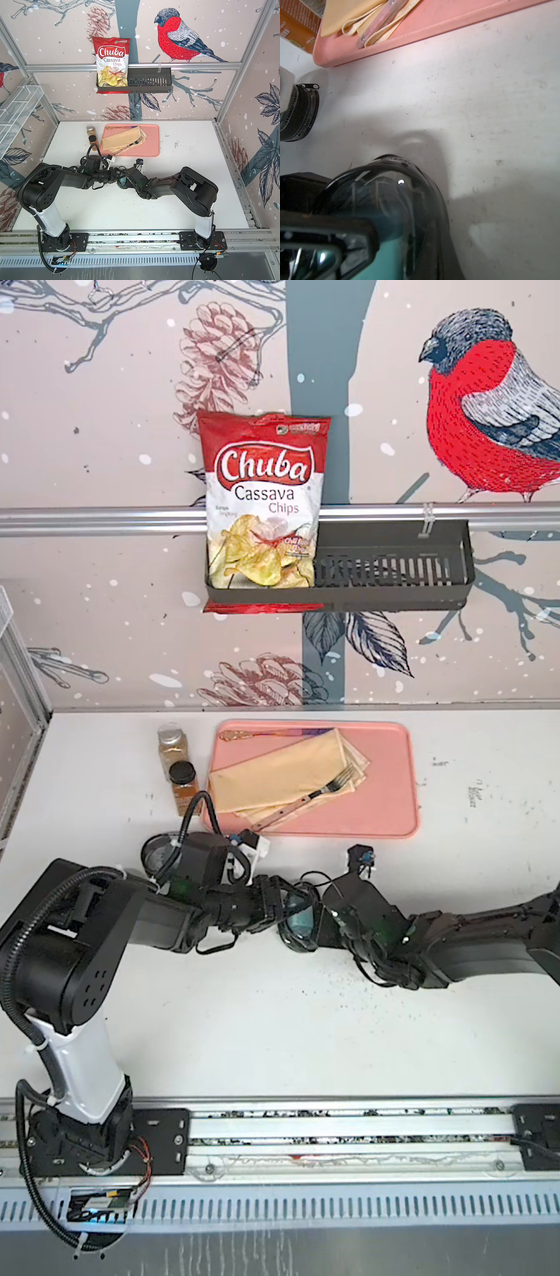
### What's the left-right and up-down distance between where the gripper is pointing and the orange-labelled spice jar @ (x=280, y=22)? Tell me briefly.
About 19.9 cm to the left and 12.2 cm up.

### By how much should the gripper move forward to bring its tips level with the orange-labelled spice jar @ (x=280, y=22)? Tell me briefly.
Approximately 17.2 cm.

